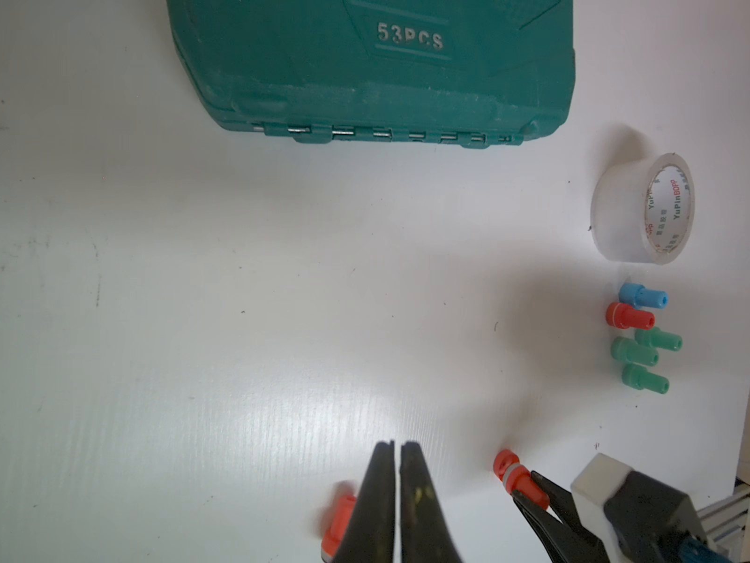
Input: With the gripper opened to 0.2 metres, will the tape roll fit between the fingers? Answer in JSON.
Output: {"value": true}
